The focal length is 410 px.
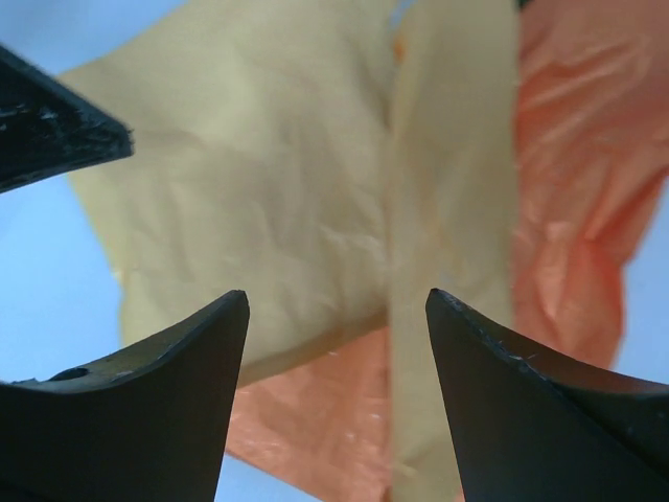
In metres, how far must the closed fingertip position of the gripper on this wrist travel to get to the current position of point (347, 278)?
0.118

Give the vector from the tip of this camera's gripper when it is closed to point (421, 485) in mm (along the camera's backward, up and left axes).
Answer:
(-53, -99, -42)

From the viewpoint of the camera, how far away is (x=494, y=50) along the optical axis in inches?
10.39

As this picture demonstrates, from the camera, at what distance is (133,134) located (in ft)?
0.951

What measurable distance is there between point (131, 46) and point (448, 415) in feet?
1.064

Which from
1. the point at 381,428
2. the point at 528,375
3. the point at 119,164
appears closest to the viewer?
the point at 528,375

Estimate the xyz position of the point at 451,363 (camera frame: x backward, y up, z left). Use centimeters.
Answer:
(-11.8, -3.2, -3.2)

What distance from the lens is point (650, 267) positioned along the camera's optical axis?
0.837 ft

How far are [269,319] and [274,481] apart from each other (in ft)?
0.348

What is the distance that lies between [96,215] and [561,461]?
0.299 metres

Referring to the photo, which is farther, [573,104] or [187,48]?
[187,48]

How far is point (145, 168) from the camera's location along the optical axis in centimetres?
28.2

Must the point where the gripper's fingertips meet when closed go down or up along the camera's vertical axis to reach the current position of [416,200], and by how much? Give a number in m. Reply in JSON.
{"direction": "up", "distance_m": 0.052}

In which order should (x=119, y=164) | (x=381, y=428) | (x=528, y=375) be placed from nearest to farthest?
(x=528, y=375), (x=381, y=428), (x=119, y=164)

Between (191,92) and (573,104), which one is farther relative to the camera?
(191,92)

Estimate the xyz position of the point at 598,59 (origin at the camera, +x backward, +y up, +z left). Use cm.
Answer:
(-25.9, 12.5, -16.6)

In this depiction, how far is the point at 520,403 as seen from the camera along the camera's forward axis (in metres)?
0.074

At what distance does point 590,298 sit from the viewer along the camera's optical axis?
0.803ft

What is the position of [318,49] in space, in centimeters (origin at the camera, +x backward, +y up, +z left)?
(-28.8, 14.4, 1.5)

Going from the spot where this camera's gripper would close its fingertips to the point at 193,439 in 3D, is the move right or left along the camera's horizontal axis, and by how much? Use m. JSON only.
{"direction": "left", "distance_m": 0.033}

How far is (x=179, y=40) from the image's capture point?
29.1cm

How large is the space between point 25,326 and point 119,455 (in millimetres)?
291

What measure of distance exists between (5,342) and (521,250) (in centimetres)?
35.9

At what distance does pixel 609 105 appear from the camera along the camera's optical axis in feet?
0.846

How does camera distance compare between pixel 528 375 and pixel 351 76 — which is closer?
pixel 528 375

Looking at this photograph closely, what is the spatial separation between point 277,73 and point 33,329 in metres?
0.250

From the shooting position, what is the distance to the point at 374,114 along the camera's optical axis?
28.0 centimetres
